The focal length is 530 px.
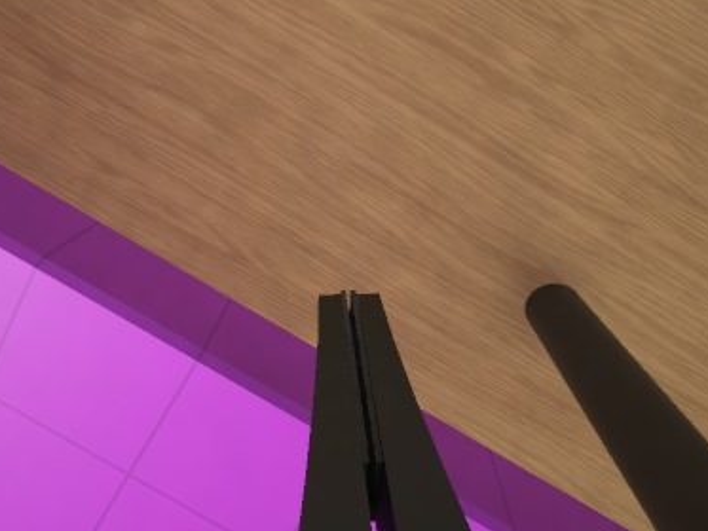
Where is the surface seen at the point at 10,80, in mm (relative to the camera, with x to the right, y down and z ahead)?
(-574, -306, 798)

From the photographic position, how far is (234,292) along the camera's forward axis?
3.087ft

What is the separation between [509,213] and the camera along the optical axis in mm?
878

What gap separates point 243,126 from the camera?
0.826 m

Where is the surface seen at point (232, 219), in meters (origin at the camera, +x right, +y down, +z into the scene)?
(-0.210, -0.081, 0.888)

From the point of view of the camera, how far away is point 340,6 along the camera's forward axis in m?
0.756

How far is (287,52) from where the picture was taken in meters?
0.782

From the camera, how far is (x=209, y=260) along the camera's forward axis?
36.14 inches

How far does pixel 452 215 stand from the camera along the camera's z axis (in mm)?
880

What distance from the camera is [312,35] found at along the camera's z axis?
0.772 metres

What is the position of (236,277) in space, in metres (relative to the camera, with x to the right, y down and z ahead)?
(-0.211, 0.019, 0.930)

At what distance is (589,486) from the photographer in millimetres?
1075

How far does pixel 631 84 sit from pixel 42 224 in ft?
2.846
